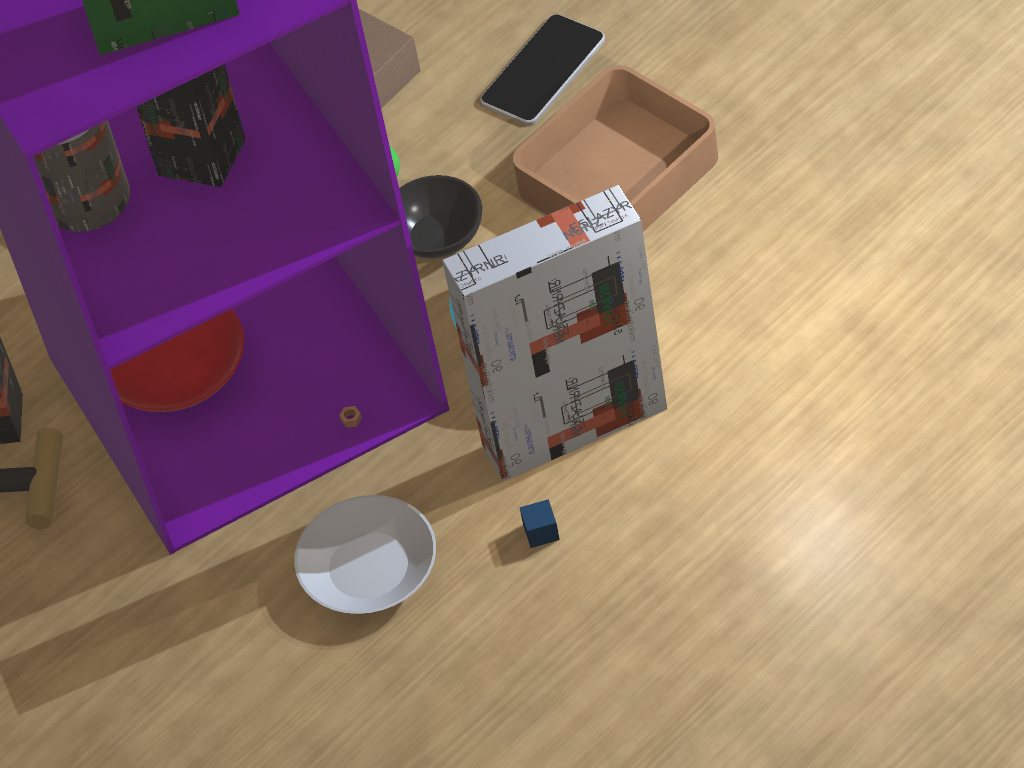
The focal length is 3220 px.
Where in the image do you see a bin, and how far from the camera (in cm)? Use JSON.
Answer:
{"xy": [618, 147], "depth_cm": 351.3}

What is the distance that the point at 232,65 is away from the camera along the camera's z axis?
3233 millimetres

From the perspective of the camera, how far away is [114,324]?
304.4 centimetres

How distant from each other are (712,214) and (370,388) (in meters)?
0.42

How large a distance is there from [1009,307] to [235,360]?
2.639ft

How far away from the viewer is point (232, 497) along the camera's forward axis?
10.770ft

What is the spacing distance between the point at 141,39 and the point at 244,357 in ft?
2.05

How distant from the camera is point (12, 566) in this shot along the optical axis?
3.27 meters

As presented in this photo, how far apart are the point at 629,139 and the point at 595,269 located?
0.47 m

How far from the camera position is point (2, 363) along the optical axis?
332.5 cm

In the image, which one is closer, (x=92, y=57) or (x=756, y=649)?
(x=92, y=57)

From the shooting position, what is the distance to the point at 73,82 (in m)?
2.82

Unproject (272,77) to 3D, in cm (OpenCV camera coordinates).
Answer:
(-23.9, -30.6, 321.6)

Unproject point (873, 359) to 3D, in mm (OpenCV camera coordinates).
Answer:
(371, -25, 3298)

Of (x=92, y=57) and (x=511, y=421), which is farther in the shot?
(x=511, y=421)

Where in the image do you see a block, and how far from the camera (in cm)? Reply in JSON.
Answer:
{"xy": [539, 523], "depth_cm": 318.6}

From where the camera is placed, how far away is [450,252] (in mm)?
3418

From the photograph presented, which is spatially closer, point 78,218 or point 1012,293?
point 78,218

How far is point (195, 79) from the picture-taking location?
3.02 metres
